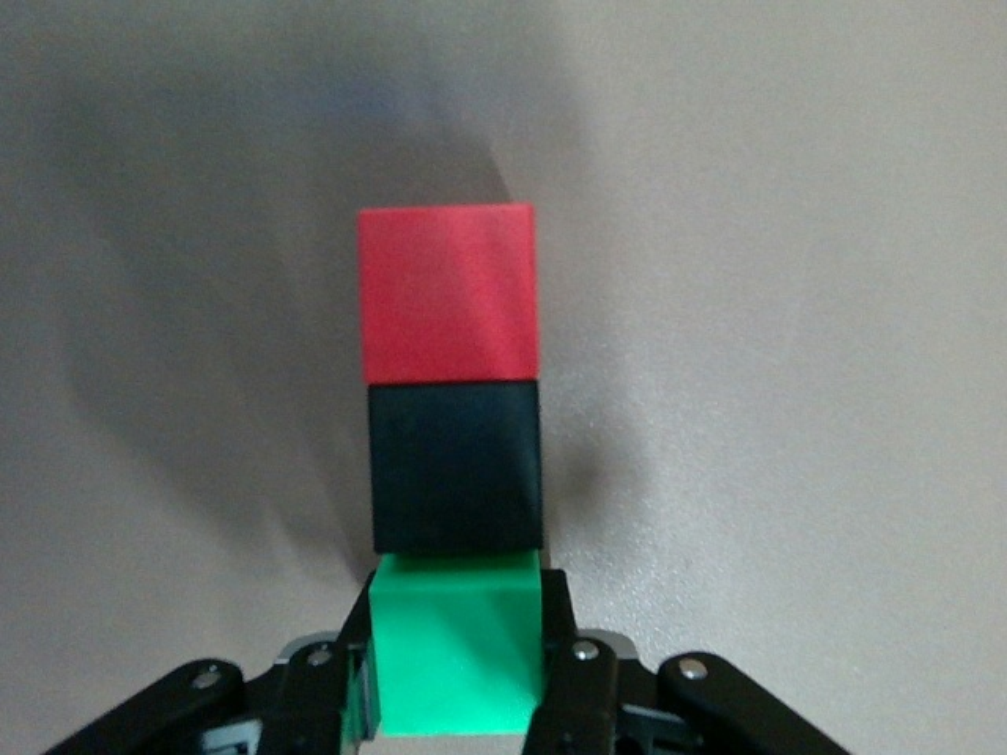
If this image were a map with north pointing up, which of the green cube at column 457, row 655 or the red cube at column 447, row 294 would lie further north? -> the red cube
If a gradient fades the image to black at its top edge, which of the green cube at column 457, row 655 or the black cube at column 457, row 466 would be dimmed more? -> the black cube
